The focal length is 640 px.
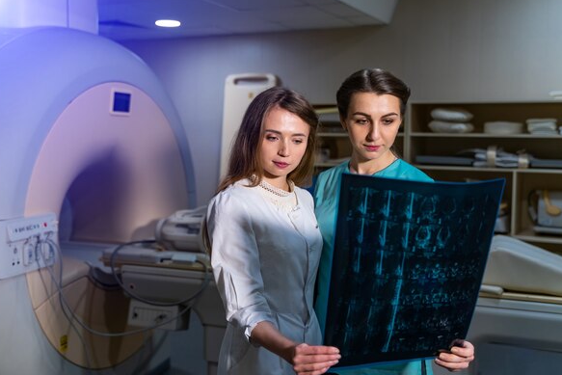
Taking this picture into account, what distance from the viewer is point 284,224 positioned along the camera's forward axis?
125 cm

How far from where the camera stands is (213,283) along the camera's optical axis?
8.56 feet

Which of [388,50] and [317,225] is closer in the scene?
[317,225]

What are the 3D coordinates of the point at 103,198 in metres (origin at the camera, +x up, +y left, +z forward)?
(-0.05, 0.86, 3.10)

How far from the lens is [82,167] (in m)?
2.60

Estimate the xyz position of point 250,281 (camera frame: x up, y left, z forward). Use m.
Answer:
(-0.18, 0.06, 1.19)

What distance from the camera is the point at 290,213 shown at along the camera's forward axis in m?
1.28

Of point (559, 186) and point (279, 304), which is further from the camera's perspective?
point (559, 186)

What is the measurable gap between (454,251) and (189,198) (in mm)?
2333

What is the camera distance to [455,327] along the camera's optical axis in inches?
46.4

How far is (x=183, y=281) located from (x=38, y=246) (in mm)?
604

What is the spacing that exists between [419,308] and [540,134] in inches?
117

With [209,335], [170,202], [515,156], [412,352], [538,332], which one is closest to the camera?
[412,352]

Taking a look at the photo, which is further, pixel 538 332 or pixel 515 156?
pixel 515 156

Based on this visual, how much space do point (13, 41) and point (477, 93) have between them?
2.97 metres

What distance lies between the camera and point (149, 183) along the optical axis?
3081 mm

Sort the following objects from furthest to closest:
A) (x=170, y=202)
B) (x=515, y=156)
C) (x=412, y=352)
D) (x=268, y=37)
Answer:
(x=268, y=37) → (x=515, y=156) → (x=170, y=202) → (x=412, y=352)

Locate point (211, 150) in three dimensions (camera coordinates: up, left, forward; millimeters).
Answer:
(295, 559, 5120)

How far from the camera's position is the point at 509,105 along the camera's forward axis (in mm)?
4109

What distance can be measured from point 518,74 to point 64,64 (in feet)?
9.48

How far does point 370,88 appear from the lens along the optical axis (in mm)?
1320

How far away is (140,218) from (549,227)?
2.40m

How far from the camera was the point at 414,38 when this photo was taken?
4336 millimetres
